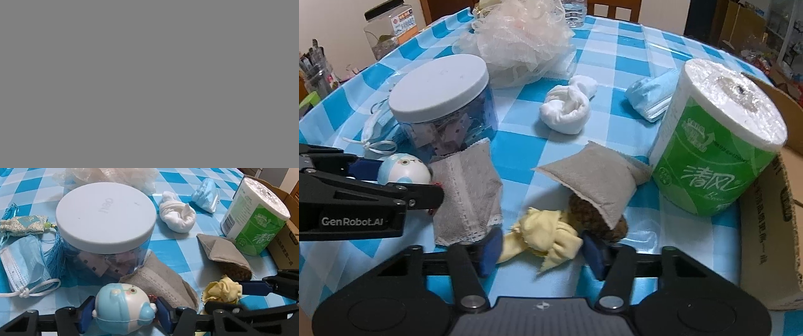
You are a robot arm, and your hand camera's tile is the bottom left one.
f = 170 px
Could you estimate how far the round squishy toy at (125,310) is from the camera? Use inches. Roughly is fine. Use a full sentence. In camera coordinates, the round squishy toy at (125,310) has a depth of 5 in.
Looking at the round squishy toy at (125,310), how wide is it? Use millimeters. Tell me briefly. The round squishy toy at (125,310) measures 49 mm across.
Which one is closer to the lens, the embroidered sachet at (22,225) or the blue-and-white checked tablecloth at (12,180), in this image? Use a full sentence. Of the embroidered sachet at (22,225) and the blue-and-white checked tablecloth at (12,180), the lower depth value goes to the embroidered sachet.
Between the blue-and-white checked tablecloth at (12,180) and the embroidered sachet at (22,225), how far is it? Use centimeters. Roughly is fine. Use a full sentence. The actual distance between the embroidered sachet at (22,225) and the blue-and-white checked tablecloth at (12,180) is close to 23 cm.
